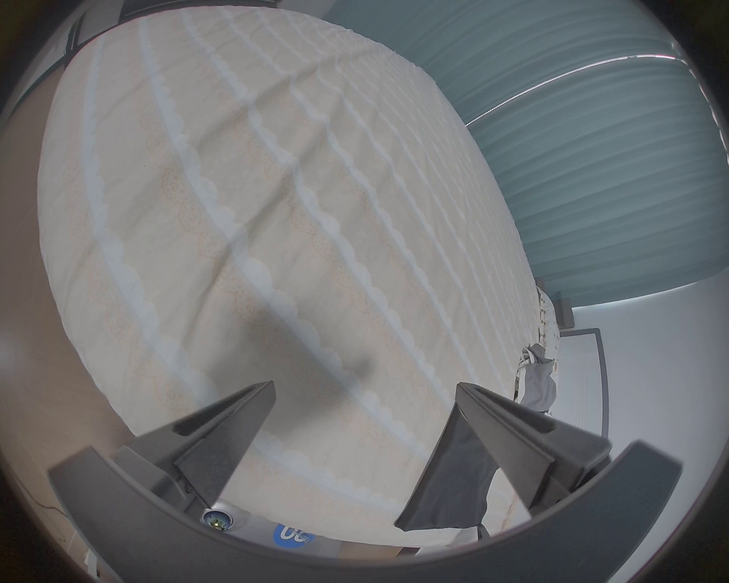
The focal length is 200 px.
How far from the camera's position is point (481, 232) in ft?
1.430

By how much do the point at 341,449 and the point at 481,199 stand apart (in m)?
0.681

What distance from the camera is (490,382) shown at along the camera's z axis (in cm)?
34.1

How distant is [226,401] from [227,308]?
0.066 meters

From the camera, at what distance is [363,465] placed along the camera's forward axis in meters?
0.146

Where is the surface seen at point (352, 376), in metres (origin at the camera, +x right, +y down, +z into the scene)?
(-0.009, 0.072, 0.159)

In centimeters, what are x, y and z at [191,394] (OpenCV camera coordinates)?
(-10.2, 6.1, 8.6)

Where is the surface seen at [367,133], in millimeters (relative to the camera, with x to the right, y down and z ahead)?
(6, -218, 227)

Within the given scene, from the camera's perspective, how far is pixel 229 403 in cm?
6.2

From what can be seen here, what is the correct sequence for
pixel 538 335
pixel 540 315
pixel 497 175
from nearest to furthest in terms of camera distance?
pixel 538 335, pixel 540 315, pixel 497 175

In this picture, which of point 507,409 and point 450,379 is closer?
point 507,409

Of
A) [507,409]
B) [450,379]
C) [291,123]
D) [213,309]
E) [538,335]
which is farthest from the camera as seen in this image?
[538,335]

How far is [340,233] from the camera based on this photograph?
17.7cm

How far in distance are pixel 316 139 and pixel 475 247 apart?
14.30 inches

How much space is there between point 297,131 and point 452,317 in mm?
305

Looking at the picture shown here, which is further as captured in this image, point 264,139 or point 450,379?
point 450,379

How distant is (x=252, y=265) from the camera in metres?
0.125

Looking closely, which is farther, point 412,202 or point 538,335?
point 538,335

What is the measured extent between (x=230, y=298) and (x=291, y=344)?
52 millimetres

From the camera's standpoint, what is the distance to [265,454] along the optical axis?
0.338 ft

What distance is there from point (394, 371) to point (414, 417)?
69 millimetres

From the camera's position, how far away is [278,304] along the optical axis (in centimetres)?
13.2

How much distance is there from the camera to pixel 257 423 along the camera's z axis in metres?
0.073
